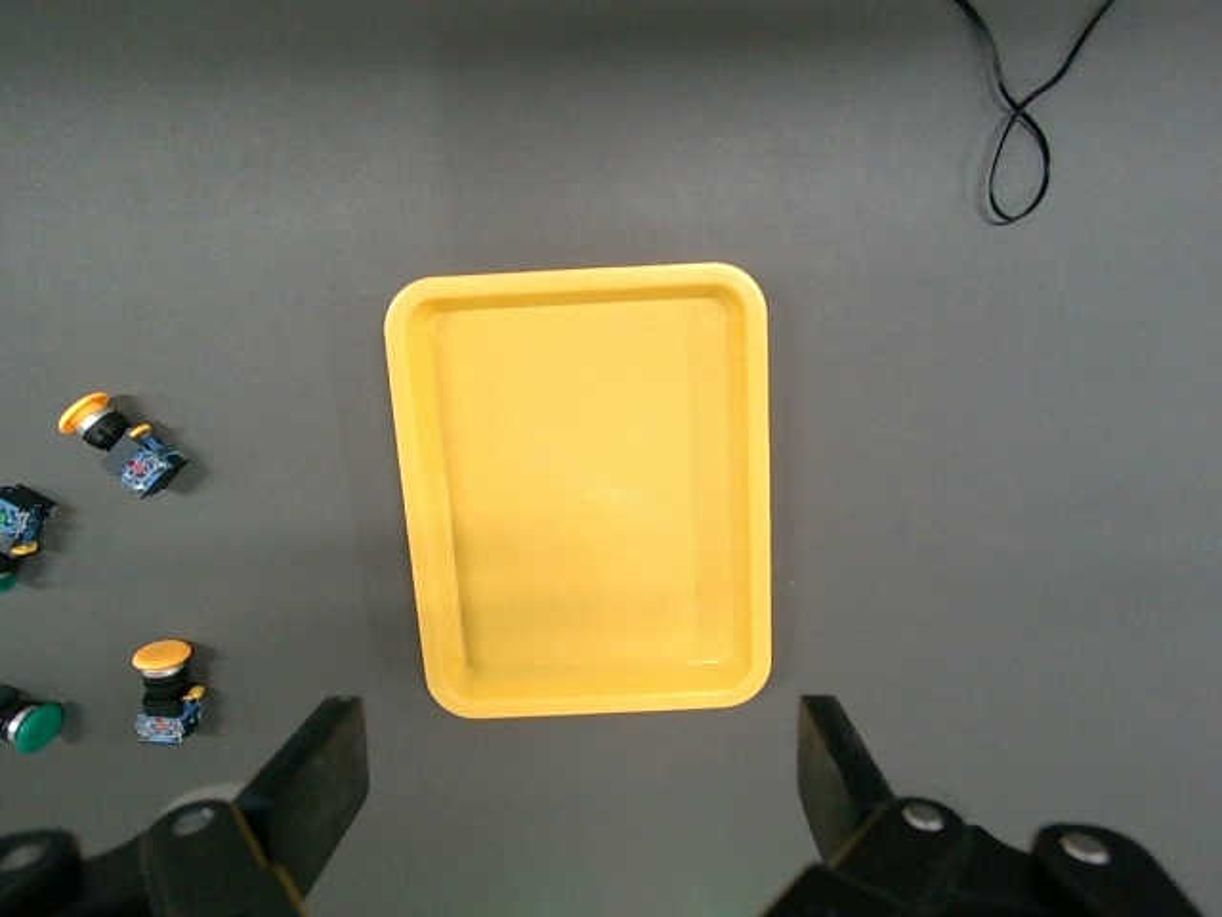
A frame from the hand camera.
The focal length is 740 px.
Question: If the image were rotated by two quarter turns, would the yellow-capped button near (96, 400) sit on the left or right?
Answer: right

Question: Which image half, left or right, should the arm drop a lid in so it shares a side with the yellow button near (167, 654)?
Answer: left

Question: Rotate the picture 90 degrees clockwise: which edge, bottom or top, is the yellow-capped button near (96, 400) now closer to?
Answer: top

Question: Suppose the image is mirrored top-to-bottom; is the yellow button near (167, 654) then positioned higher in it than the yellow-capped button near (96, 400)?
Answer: yes

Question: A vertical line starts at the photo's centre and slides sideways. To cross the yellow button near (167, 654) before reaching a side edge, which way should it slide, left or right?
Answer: left

